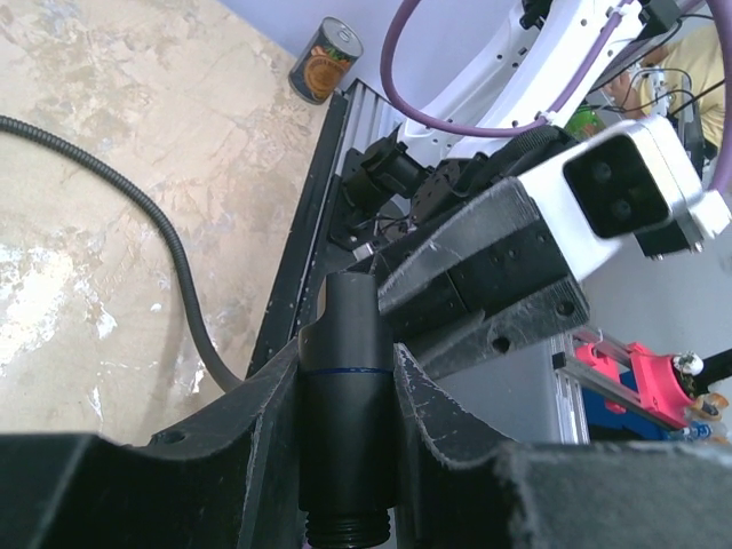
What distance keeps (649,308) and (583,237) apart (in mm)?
2585

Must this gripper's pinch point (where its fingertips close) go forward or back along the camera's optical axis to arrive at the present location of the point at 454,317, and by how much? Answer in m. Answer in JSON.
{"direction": "forward", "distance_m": 0.072}

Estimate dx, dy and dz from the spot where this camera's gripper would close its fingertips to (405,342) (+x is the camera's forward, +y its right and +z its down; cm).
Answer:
(8.1, 2.5, 0.9)

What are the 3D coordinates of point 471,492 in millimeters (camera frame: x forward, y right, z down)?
(37, 8, 18)

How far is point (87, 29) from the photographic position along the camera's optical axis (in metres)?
0.53

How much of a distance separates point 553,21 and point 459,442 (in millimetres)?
389

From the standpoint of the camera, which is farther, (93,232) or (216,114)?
(216,114)

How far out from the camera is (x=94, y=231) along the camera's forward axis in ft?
1.42

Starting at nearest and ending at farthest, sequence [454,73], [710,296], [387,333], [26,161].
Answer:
1. [387,333]
2. [26,161]
3. [454,73]
4. [710,296]

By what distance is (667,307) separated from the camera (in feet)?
7.57

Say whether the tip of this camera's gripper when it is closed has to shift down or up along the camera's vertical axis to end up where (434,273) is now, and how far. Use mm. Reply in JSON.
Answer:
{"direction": "up", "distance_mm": 26}

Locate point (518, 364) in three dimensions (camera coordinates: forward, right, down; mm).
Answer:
(759, 248, 147)

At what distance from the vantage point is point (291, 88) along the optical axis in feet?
2.35

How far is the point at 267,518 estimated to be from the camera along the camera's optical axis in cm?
7.7

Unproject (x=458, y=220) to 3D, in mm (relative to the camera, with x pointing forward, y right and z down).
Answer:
(196, 37, -26)

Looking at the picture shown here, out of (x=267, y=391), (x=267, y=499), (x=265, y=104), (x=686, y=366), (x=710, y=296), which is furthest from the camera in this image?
(x=710, y=296)

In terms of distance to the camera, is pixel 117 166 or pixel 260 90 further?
pixel 260 90

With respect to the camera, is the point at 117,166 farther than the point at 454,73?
No

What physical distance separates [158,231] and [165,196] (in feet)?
0.16

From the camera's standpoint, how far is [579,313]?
19.4cm

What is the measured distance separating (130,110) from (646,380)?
104.1 centimetres

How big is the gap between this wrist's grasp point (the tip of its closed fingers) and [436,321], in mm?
85

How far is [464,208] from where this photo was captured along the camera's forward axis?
0.647 feet

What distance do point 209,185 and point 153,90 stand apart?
0.14 m

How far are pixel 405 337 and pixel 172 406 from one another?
28.4cm

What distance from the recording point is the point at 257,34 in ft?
2.38

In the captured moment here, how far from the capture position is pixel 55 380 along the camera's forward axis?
36.3 cm
